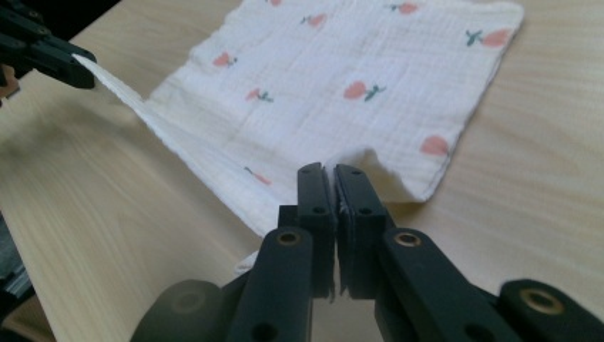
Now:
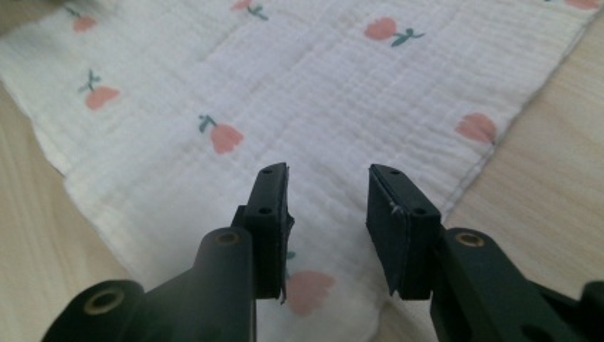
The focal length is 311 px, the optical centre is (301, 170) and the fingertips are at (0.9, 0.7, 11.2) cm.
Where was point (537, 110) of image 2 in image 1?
[477, 123]
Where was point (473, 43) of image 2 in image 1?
[423, 86]
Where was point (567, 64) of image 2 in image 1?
[492, 87]
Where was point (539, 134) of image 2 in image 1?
[481, 140]
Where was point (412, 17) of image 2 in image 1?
[375, 77]
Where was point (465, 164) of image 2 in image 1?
[430, 172]
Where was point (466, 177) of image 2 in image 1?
[433, 181]
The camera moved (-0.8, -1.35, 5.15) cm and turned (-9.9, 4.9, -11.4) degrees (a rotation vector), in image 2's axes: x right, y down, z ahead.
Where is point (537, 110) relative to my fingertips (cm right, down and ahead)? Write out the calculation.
Same point in image 1: (477, 123)
Lens distortion: small
Without the rotation = (477, 123) rotated by (9.9, -4.9, 11.4) degrees = (459, 103)
Parallax in x = 459 - 537 = -78 px
Pixels from centre = 459 - 301 = 158 px
Depth = (focal length × move right - pixels from centre × move ahead) / parallax = (311 × (-0.8) - 158 × 5.15) / (-78) = (-248.8 - 813.7) / (-78) = -1062.5 / (-78) = 13.6 cm
Right of the camera ≈ 10.5 cm
Down from the camera ≈ -2.7 cm
From the fingertips = (right, down, depth) - fingertips = (10.5, -2.7, 13.6) - (0.9, 0.7, 11.2) = (9.6, -3.4, 2.4) cm
Would closing now pinch that exact spot? no
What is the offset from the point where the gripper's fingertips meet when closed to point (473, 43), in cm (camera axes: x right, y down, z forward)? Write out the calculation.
Same point in image 1: (423, 86)
Lens distortion: small
Without the rotation = (423, 86) rotated by (9.9, -4.9, 11.4) degrees = (419, 54)
Parallax in x = 419 - 473 = -54 px
Pixels from centre = 419 - 301 = 118 px
Depth = (focal length × move right - pixels from centre × move ahead) / parallax = (311 × (-0.8) - 118 × 5.15) / (-54) = (-248.8 - 607.7) / (-54) = -856.5 / (-54) = 15.9 cm
Right of the camera ≈ 8.9 cm
Down from the camera ≈ -6.6 cm
From the fingertips = (right, down, depth) - fingertips = (8.9, -6.6, 15.9) - (0.9, 0.7, 11.2) = (8.0, -7.3, 4.7) cm
Would closing now pinch that exact spot? no
